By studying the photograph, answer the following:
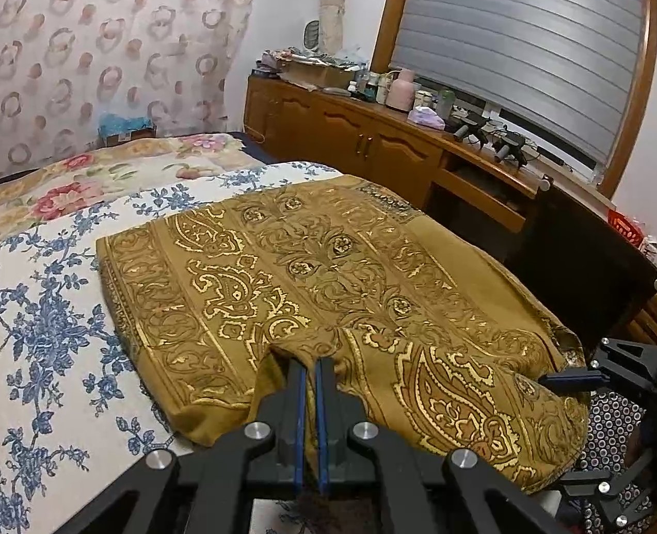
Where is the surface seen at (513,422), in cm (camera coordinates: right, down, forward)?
(9.0, 7.2, 11.8)

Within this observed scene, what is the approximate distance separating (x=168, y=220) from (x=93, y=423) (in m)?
0.169

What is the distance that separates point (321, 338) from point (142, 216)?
0.241 meters

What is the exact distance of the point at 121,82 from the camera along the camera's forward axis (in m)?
1.309

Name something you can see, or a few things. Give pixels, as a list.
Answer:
- floral bed (4, 305)

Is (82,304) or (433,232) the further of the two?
(433,232)

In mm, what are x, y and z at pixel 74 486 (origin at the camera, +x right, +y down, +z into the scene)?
(-126, 108, 88)

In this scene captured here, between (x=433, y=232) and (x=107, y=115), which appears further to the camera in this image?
(x=107, y=115)

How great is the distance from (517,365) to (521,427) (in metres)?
0.080

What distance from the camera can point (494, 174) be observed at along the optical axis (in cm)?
101.7

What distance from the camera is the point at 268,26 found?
1701 millimetres

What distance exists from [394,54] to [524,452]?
6.682ft

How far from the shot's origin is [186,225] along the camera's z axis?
9.42 inches

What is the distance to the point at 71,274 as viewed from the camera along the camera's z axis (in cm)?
19.1

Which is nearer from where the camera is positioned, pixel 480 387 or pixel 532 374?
pixel 480 387

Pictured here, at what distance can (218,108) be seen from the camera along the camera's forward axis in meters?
1.827

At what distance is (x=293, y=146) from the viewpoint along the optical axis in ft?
5.821

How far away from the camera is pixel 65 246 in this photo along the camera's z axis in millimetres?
210
